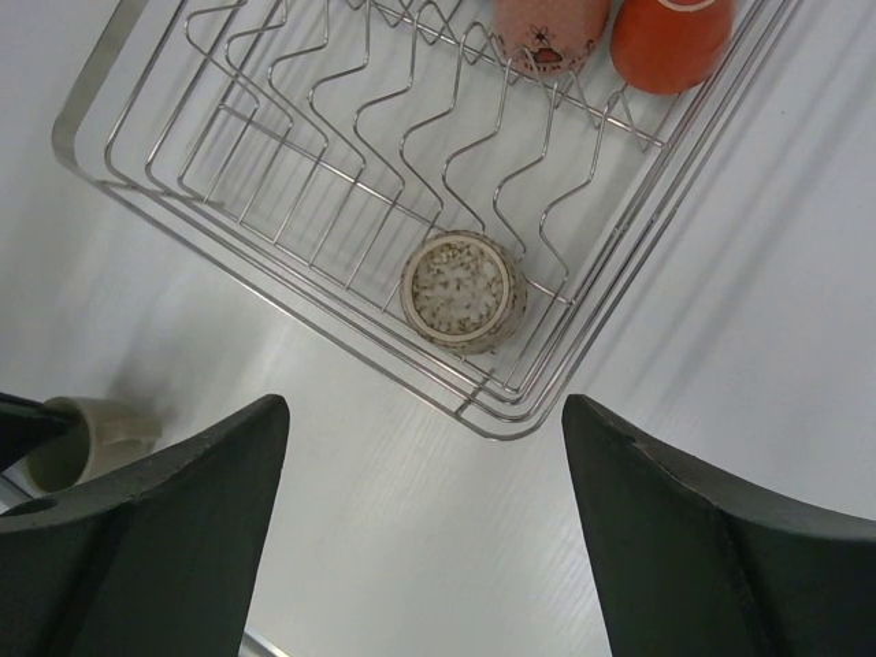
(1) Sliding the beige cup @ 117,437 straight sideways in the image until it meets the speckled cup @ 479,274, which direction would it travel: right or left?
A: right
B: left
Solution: A
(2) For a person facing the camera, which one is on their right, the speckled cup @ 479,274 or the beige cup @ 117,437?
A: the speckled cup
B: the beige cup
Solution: B
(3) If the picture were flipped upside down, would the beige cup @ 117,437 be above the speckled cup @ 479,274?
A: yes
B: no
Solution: A
